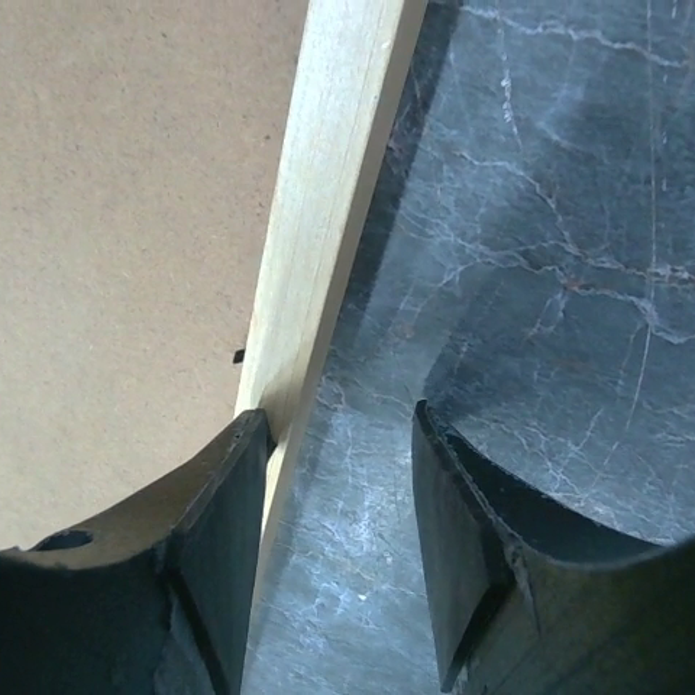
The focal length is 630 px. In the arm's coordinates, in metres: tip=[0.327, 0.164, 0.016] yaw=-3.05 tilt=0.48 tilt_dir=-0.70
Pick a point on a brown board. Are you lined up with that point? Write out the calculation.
Brown board: pixel (5, 152)
Going straight down, the gripper lands at: (353, 396)
Offset right in the picture: about -0.085 m
Offset up in the picture: about 0.055 m
Picture right, in the arm's axes = (cos(yaw), sin(yaw)) = (cos(-3.05), sin(-3.05)) = (-0.996, -0.091)
Picture up, in the arm's axes = (-sin(yaw), cos(yaw)) = (0.091, -0.996)
Move = offset right * picture right + offset up * picture up = -0.085 * (-0.996, -0.091) + 0.055 * (0.091, -0.996) = (0.090, -0.047) m
New position = tip + move = (0.327, 0.164) + (0.090, -0.047) = (0.417, 0.117) m
Distance to move = sqrt(0.090^2 + (-0.047)^2) = 0.102 m
Lined up (within 0.02 m)? 0.102 >= 0.02, so no
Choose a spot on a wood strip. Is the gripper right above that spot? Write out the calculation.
Wood strip: pixel (359, 35)
Going straight down, the gripper lands at: (353, 396)
Offset right in the picture: about 0.004 m
Offset up in the picture: about 0.082 m
Picture right, in the arm's axes = (cos(yaw), sin(yaw)) = (cos(-3.05), sin(-3.05)) = (-0.996, -0.091)
Picture up, in the arm's axes = (-sin(yaw), cos(yaw)) = (0.091, -0.996)
Move = offset right * picture right + offset up * picture up = 0.004 * (-0.996, -0.091) + 0.082 * (0.091, -0.996) = (0.003, -0.082) m
New position = tip + move = (0.327, 0.164) + (0.003, -0.082) = (0.330, 0.082) m
Distance to move = sqrt(0.003^2 + (-0.082)^2) = 0.082 m
Lined up (within 0.02 m)? 0.082 >= 0.02, so no
